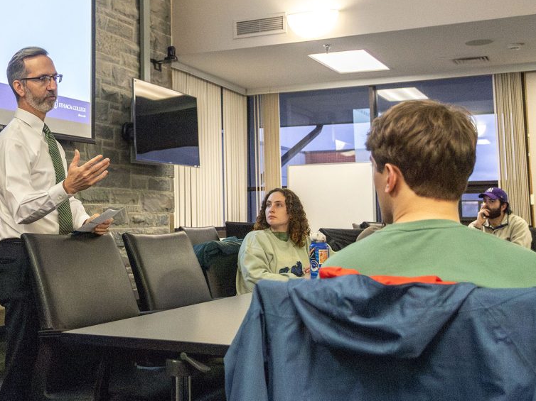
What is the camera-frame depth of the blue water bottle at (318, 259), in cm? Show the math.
Edge pixels: (315, 241), (315, 277)
True size parallel to the image plane ≈ 15.9 cm
Size in pixels = 277 - 241 = 36 px
Focal length ≈ 670 px
Depth = focal length * true size / size in pixels = 670 * 15.9 / 36 = 295.9 cm
